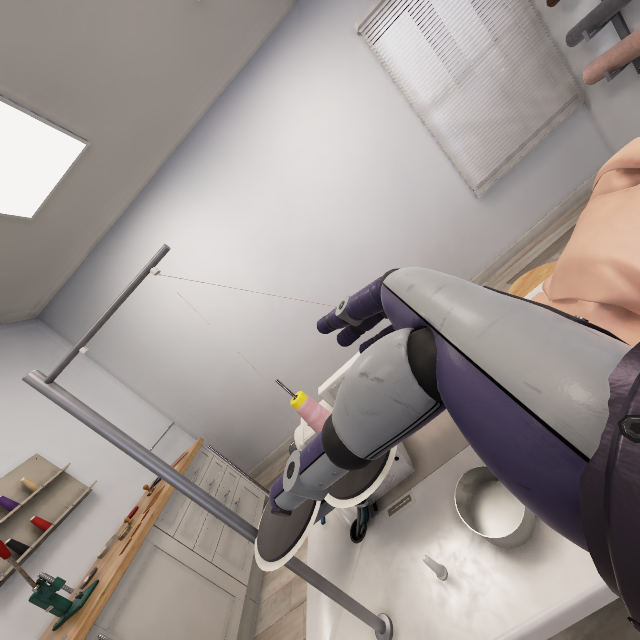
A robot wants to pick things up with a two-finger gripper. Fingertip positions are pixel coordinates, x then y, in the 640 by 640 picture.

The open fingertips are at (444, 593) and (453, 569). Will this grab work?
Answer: No

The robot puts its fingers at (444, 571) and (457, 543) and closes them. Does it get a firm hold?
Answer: No

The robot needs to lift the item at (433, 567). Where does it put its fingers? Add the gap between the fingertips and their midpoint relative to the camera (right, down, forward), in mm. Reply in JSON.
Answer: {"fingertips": [[429, 581], [442, 554]], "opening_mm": 45, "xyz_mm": [194, 414, 413]}

